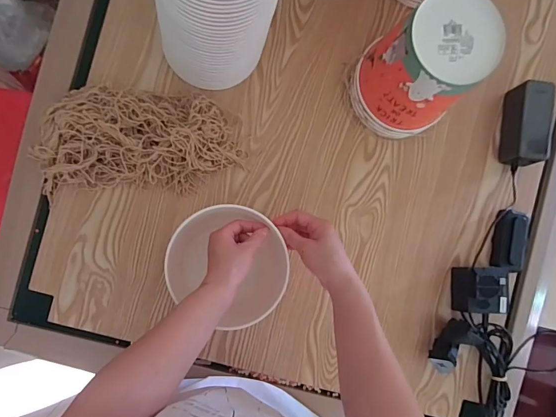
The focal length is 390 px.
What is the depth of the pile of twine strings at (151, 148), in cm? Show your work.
Edges: (32, 154), (238, 144)
Actual size ≈ 32.0 cm
Size in pixels = √((238 - 32)² + (154 - 144)²) = 206 px
Depth = focal length × actual size / size in pixels = 390 × 32.0 / 206 = 60.6 cm
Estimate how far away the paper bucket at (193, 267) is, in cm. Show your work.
Edges: (226, 204), (226, 331)
Actual size ≈ 19.0 cm
Size in pixels = 331 - 204 = 127 px
Depth = focal length × actual size / size in pixels = 390 × 19.0 / 127 = 58.3 cm
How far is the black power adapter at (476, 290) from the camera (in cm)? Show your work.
Edges: (450, 290), (508, 290)
Actual size ≈ 9.9 cm
Size in pixels = 508 - 450 = 58 px
Depth = focal length × actual size / size in pixels = 390 × 9.9 / 58 = 66.6 cm
